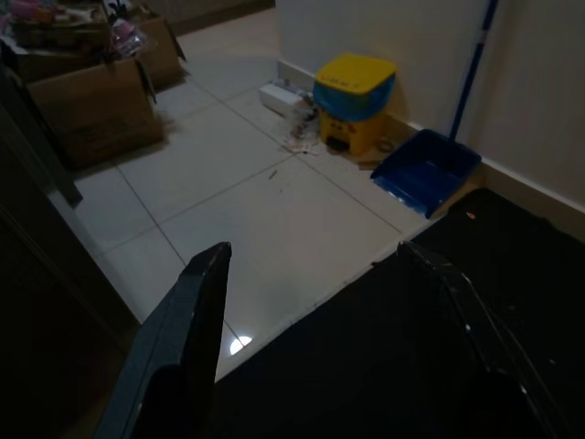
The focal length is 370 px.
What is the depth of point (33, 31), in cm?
114.1
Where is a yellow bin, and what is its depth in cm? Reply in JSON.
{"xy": [354, 84], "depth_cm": 117.7}
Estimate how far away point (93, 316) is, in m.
0.66
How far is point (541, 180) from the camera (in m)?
1.04
